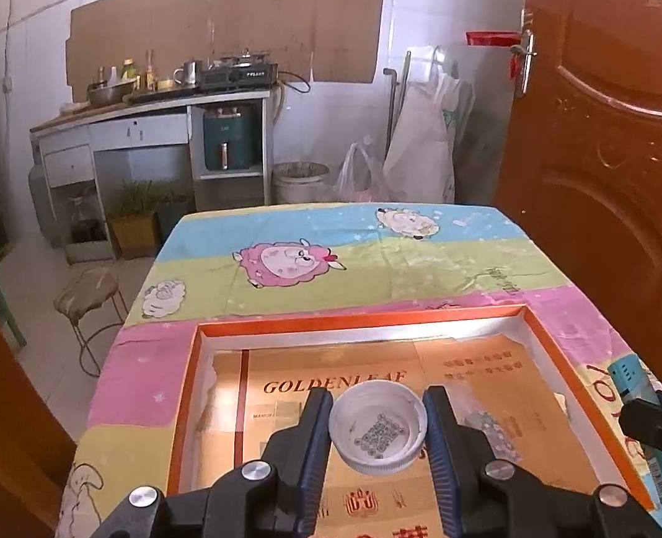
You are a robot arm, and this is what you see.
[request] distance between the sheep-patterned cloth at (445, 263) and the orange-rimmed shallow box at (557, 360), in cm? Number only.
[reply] 20.7
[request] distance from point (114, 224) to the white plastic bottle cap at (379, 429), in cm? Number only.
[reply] 191.3
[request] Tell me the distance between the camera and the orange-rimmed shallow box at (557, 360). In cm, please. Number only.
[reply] 27.2
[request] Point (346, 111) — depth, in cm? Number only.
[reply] 190.9
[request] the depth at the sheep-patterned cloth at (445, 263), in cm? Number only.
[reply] 45.6
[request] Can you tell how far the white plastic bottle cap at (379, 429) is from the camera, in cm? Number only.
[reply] 10.6
